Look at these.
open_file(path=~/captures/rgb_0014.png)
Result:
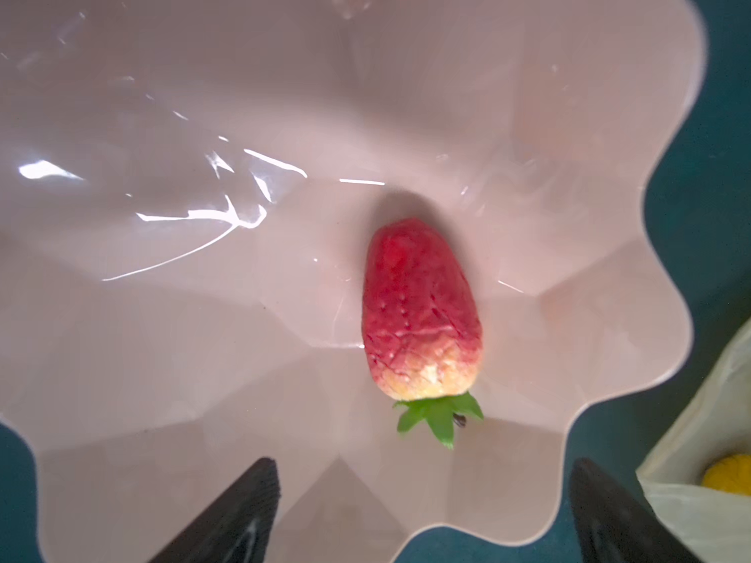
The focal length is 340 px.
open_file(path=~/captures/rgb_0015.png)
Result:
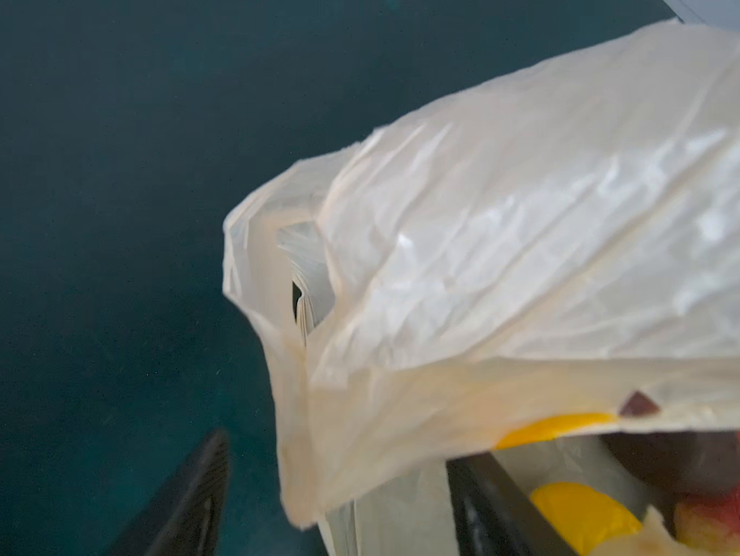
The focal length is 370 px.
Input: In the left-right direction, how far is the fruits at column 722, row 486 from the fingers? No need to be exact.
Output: 20 cm to the right.
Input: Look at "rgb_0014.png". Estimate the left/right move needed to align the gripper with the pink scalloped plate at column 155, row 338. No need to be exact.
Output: 11 cm to the left.
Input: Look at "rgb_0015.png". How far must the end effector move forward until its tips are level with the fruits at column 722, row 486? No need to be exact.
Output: 5 cm.
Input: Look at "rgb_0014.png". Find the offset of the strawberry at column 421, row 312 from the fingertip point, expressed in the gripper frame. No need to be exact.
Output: 0 cm to the left, 2 cm up, 5 cm forward.
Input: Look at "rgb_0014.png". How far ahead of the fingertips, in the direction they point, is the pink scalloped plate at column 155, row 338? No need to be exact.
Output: 5 cm.
